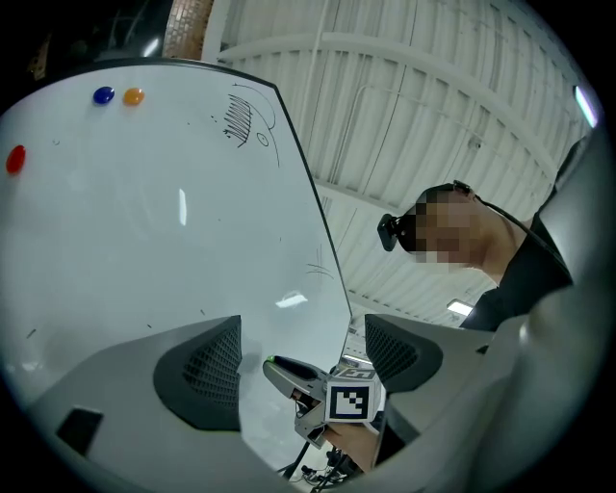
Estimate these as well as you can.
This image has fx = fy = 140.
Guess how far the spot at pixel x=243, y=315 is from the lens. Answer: roughly 22cm
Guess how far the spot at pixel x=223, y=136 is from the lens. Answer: roughly 20cm
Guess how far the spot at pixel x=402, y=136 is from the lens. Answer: roughly 102cm
